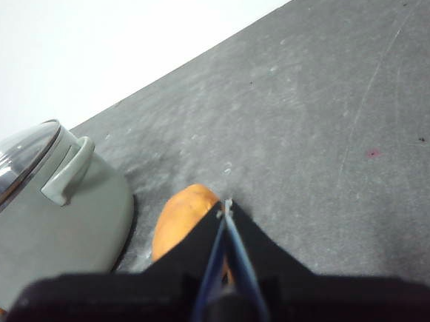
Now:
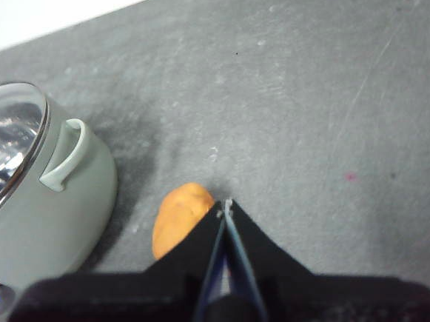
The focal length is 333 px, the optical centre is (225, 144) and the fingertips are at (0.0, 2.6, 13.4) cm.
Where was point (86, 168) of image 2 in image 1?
[95, 187]
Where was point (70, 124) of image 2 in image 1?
[77, 143]
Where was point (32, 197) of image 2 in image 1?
[31, 208]
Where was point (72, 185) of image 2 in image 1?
[78, 201]
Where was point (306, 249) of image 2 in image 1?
[329, 235]
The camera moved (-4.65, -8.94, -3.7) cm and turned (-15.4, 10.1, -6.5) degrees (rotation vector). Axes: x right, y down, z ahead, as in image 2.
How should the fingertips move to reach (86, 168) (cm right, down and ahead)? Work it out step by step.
Match in image 1: (95, 187)
Lens distortion: small
Corrected for the turn = (95, 187) rotated by (15.4, -10.1, 6.5) degrees = (21, 76)
Disparity in y = 76 - 168 = -92 px
Pixels from centre = 76 - 144 = -68 px
Depth = (focal length × move down - pixels from centre × move ahead) / disparity = (333 × (-8.94) - (-68) × (-3.7)) / (-92) = (-2977.02 - 251.6) / (-92) = -3228.62 / (-92) = 35.1 cm
Right of the camera = (x - centre x) × depth / focal length = (86 - 225) × 35.1 / 333 = -14.7 cm
Down from the camera = (y - centre y) × depth / focal length = (168 - 144) × 35.1 / 333 = 2.5 cm
From the fingertips = (right, down, depth) - fingertips = (-14.7, 2.5, 35.1) - (0.0, 2.6, 13.4) = (-14.7, -0.1, 21.7) cm
Is that point where the fingertips would close? no
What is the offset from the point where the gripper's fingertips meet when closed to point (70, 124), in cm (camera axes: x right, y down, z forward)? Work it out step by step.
Match in image 1: (77, 143)
Lens distortion: small
Corrected for the turn = (77, 143) rotated by (15.4, -10.1, 6.5) degrees = (-3, 23)
Disparity in y = 23 - 124 = -101 px
Pixels from centre = 23 - 144 = -121 px
Depth = (focal length × move down - pixels from centre × move ahead) / disparity = (333 × (-8.94) - (-121) × (-3.7)) / (-101) = (-2977.02 - 447.7) / (-101) = -3424.72 / (-101) = 33.9 cm
Right of the camera = (x - centre x) × depth / focal length = (70 - 225) × 33.9 / 333 = -15.8 cm
Down from the camera = (y - centre y) × depth / focal length = (124 - 144) × 33.9 / 333 = -2.0 cm
From the fingertips = (right, down, depth) - fingertips = (-15.8, -2.0, 33.9) - (0.0, 2.6, 13.4) = (-15.8, -4.6, 20.5) cm
Is that point where the fingertips would close? no
